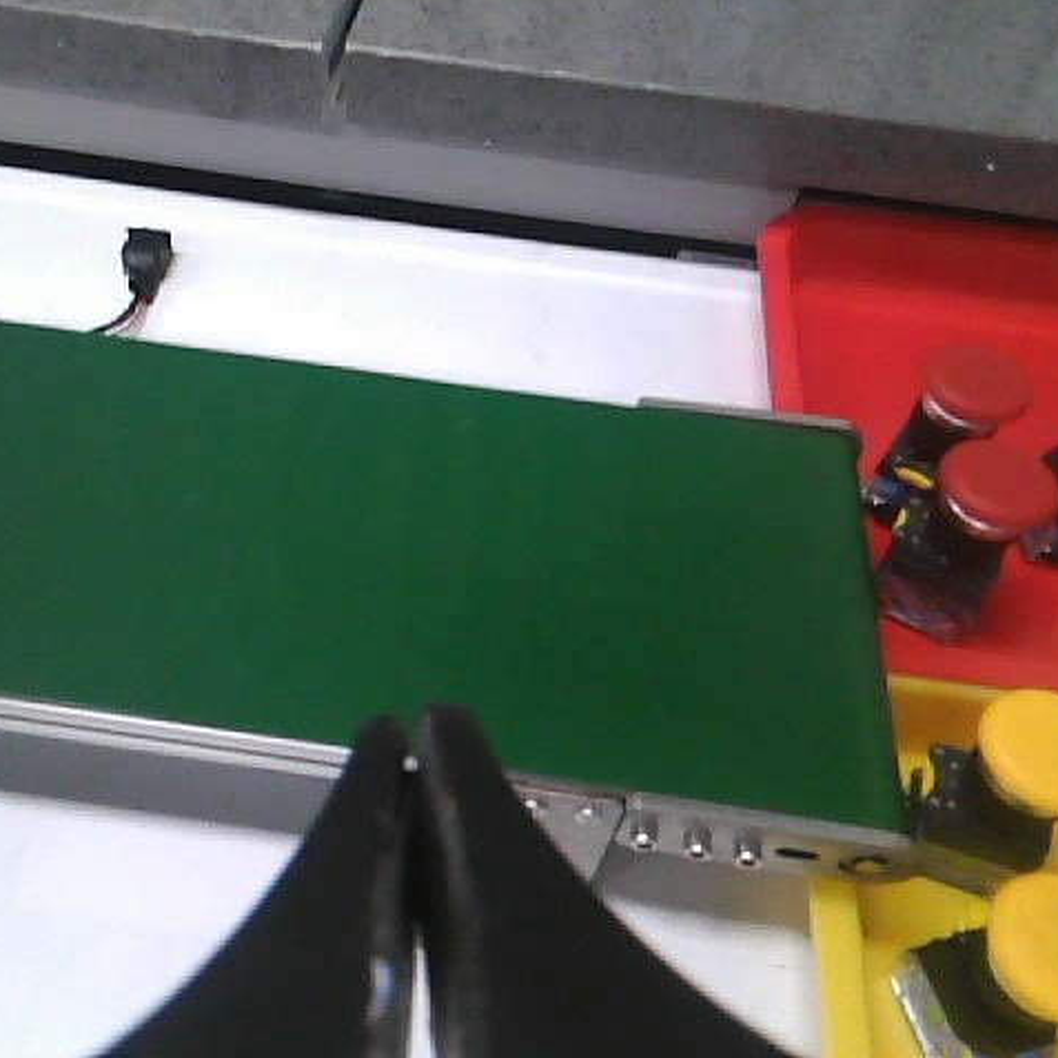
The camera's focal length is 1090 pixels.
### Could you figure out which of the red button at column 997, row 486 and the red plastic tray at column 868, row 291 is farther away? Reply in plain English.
Of the two, the red button at column 997, row 486 and the red plastic tray at column 868, row 291, the farther is the red plastic tray.

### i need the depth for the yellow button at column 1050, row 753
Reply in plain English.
The distance from the camera to the yellow button at column 1050, row 753 is 0.304 meters.

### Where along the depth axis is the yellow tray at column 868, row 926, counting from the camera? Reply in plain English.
In camera coordinates, the yellow tray at column 868, row 926 has a depth of 0.348 meters.

